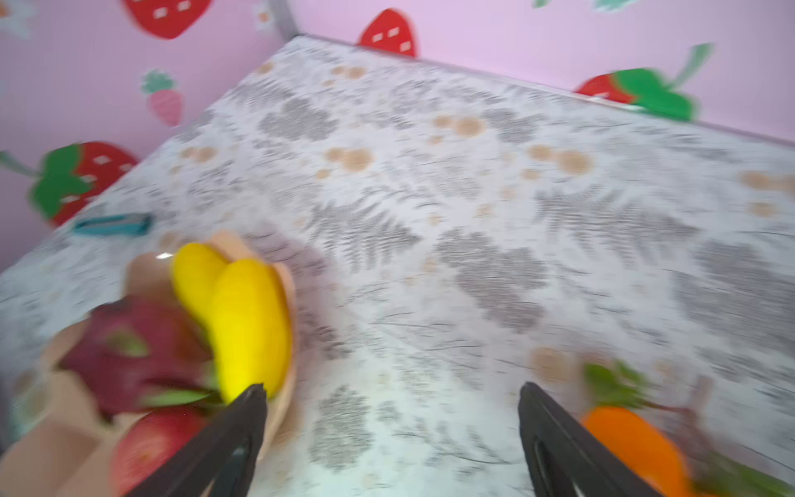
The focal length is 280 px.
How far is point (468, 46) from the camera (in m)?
0.48
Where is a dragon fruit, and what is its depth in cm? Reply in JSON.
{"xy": [139, 358], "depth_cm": 22.3}
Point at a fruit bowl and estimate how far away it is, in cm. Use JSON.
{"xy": [81, 452], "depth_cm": 24.3}
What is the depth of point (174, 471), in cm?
6.1
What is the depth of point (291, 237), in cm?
36.9
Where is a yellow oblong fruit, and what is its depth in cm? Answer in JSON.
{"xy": [249, 316], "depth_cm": 21.7}
